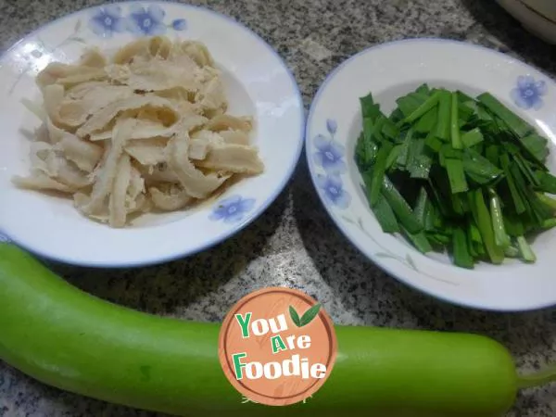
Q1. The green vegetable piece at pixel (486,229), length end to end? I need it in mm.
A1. approximately 45 mm

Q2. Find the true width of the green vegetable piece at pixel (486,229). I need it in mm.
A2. approximately 8 mm

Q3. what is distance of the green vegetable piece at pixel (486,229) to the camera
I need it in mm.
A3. approximately 498 mm

